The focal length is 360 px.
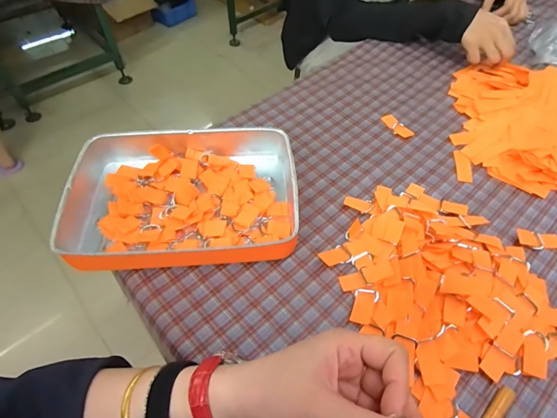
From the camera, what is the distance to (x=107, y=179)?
47.8 cm

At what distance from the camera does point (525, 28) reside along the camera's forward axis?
718mm

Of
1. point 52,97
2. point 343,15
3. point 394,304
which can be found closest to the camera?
point 394,304

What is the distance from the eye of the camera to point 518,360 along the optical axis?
0.347 m

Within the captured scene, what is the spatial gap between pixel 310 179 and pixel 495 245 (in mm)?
244

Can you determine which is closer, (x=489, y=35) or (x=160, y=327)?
(x=160, y=327)

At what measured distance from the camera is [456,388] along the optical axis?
1.116 ft

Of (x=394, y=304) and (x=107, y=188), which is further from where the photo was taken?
(x=107, y=188)

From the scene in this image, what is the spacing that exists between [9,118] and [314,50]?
4.807ft

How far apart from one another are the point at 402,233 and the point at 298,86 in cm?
33.7

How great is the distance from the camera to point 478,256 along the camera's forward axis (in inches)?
15.73

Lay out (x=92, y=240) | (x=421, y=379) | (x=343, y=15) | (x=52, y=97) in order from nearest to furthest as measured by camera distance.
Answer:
(x=421, y=379)
(x=92, y=240)
(x=343, y=15)
(x=52, y=97)

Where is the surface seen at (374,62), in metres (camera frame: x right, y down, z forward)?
(0.177, -0.272, 0.660)

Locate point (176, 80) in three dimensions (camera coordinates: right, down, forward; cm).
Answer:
(-52.8, -66.9, 188.7)

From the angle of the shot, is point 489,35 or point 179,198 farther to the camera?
point 489,35

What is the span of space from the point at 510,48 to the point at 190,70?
5.375ft

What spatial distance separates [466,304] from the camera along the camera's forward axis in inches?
14.27

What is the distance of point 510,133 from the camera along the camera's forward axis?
51.6 cm

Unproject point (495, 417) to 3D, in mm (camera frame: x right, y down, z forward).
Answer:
(197, 189, 320)

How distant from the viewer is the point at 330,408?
0.202 metres

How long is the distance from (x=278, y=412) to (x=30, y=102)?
193.5 centimetres

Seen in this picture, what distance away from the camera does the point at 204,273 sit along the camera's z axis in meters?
0.413

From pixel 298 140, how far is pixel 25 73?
1.592 m
